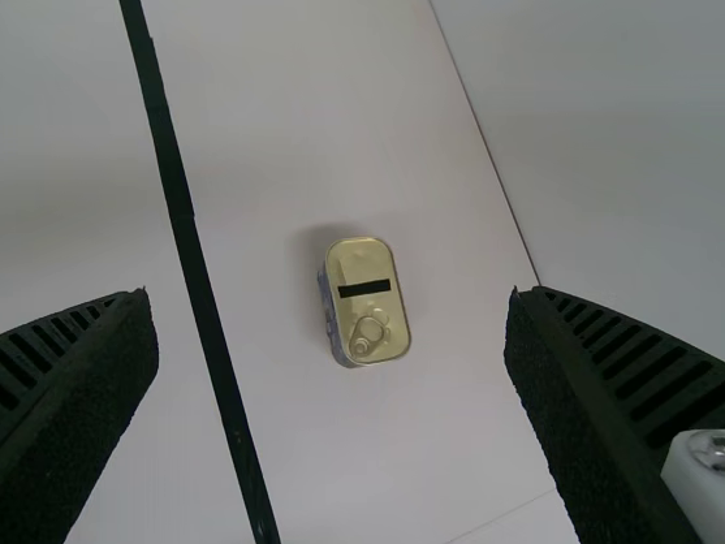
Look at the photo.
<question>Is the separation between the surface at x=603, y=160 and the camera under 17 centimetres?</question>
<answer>no</answer>
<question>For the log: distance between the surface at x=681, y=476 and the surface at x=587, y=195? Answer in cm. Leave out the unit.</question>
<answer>40.9</answer>
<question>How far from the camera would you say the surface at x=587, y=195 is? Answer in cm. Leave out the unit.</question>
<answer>42.9</answer>
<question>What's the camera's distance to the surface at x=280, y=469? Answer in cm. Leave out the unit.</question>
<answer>39.0</answer>
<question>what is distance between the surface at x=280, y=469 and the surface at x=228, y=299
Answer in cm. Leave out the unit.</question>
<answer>13.8</answer>
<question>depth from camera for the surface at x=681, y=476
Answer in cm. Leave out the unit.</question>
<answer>6.0</answer>
